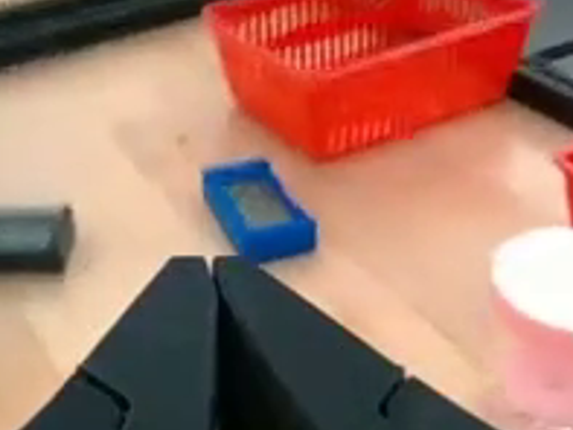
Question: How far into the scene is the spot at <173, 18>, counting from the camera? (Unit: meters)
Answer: About 0.654 m.

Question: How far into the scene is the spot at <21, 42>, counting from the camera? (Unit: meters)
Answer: About 0.599 m.

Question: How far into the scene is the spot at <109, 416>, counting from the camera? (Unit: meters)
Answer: About 0.067 m.

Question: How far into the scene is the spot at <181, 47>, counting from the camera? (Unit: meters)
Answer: About 0.623 m.

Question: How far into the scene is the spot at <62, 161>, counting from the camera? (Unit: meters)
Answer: About 0.503 m.

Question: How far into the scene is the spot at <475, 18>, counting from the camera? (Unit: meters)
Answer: About 0.561 m.

